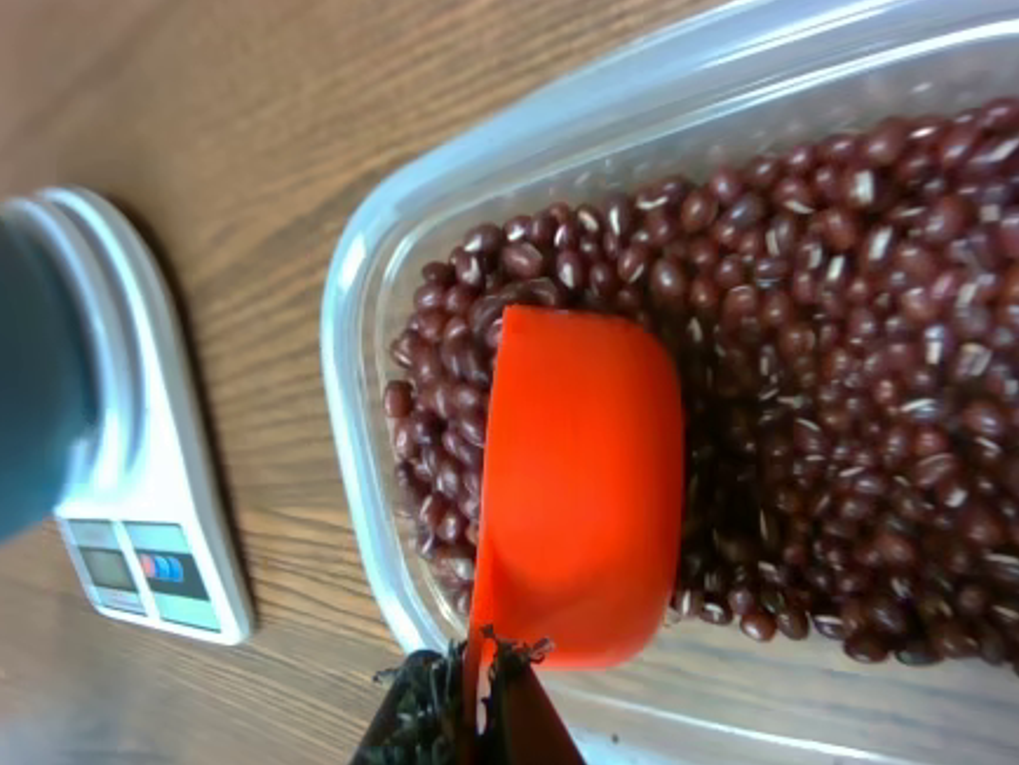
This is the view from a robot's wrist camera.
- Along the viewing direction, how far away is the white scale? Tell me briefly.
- Looks like 36 cm.
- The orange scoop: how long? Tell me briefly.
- 6 cm.
